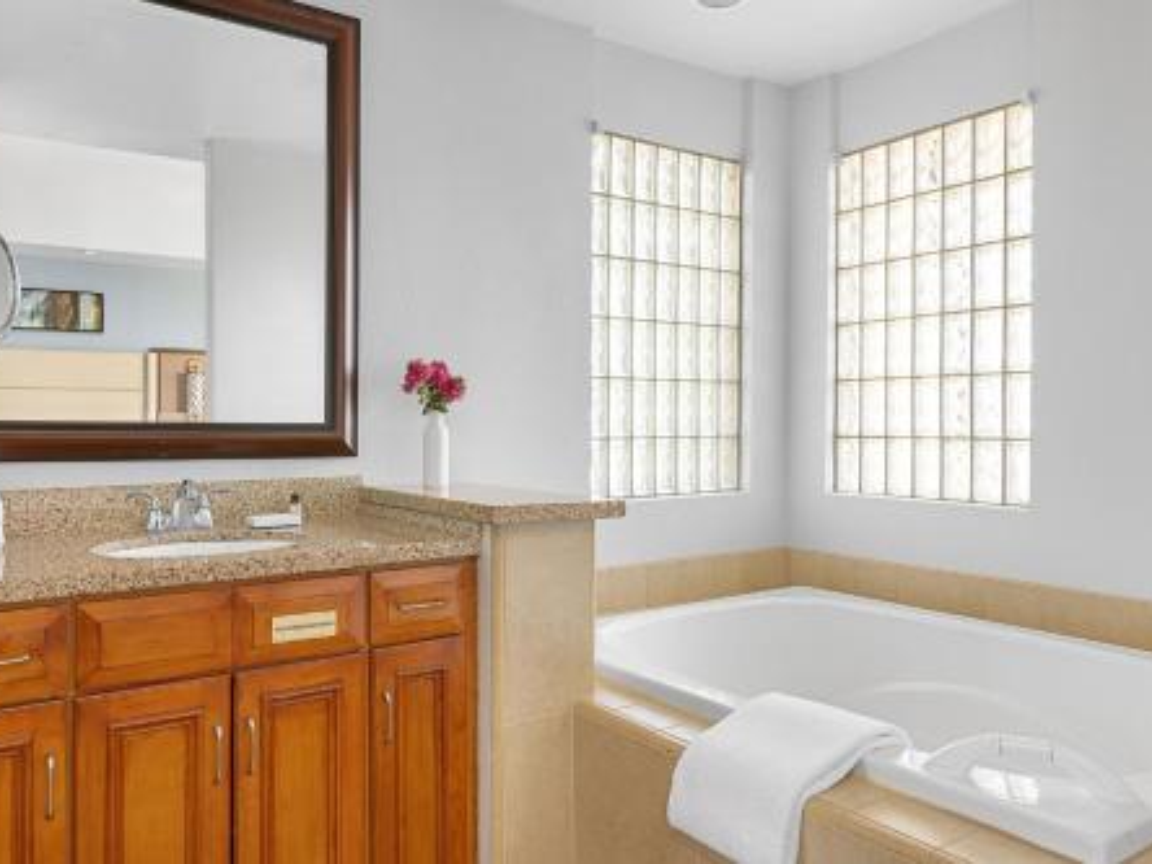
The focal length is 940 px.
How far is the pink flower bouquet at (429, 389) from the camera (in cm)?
260.4
